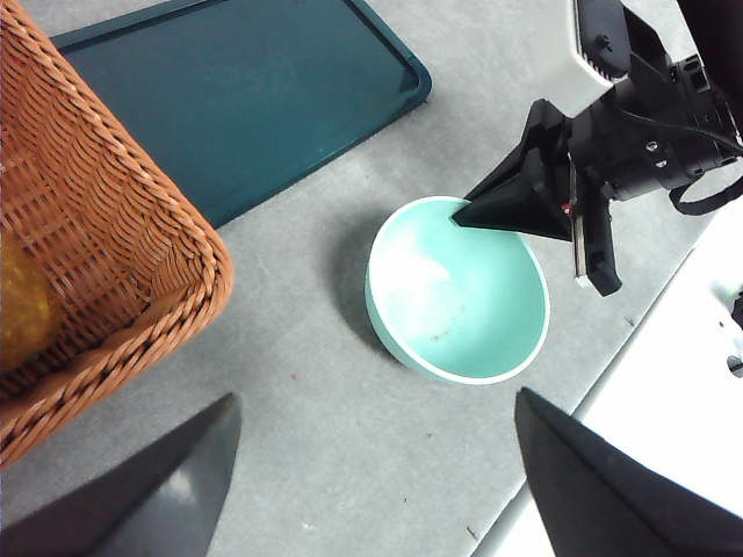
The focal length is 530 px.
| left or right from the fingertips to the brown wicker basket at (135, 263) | left |
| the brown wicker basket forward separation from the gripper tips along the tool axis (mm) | 171 |
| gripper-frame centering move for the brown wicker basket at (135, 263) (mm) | left by 136 and down by 23 |
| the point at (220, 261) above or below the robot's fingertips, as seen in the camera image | above |
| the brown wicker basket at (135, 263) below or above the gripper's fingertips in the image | above |
